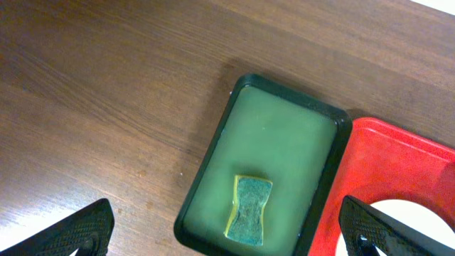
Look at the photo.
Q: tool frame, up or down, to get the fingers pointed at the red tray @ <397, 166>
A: Down.
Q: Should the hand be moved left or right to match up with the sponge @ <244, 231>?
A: Right.
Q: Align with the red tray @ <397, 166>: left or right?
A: Right.
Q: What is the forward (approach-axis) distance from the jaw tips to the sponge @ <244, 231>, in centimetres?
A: 16.0cm.
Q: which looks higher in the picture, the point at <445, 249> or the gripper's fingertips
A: The gripper's fingertips.
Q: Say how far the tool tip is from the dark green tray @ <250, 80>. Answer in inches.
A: 12.1in.
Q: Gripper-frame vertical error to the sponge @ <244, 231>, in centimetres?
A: 20.5cm down.
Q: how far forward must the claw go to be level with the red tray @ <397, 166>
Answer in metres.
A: 0.238m.
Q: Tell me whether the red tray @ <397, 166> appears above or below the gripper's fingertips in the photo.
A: Above.
